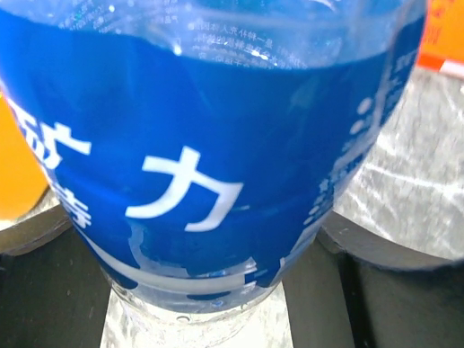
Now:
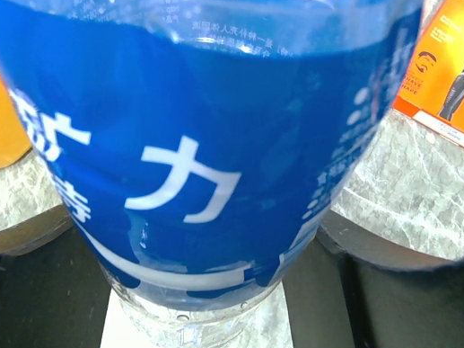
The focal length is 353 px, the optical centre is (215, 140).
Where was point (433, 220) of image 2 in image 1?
out of view
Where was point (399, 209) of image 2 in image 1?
[445, 180]
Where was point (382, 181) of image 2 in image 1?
[417, 151]
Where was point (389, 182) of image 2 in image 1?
[425, 152]
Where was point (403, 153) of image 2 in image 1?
[436, 114]
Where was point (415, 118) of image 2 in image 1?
[442, 70]
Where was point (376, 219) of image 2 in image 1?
[418, 197]
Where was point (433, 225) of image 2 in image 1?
out of view
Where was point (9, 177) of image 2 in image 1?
hidden
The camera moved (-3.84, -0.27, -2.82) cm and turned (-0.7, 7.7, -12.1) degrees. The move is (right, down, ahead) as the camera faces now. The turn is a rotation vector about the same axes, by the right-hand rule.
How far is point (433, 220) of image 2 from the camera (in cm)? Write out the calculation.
In image 1: out of view, so can't triangulate
Depth by eye ~ 31.5 cm
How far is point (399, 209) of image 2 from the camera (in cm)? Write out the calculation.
In image 1: (445, 180)
Lens distortion: small
Corrected for the turn = (445, 180) rotated by (0.7, -7.7, 12.1) degrees = (371, 212)
Shift in x = 371 - 399 = -28 px
Pixels from centre = 371 - 215 = 156 px
Depth = (focal length * move right - pixels from centre * move ahead) / shift = (353 * (-3.84) - 156 * (-2.82)) / (-28) = (-1355.52 - (-439.92)) / (-28) = -915.6 / (-28) = 32.7 cm
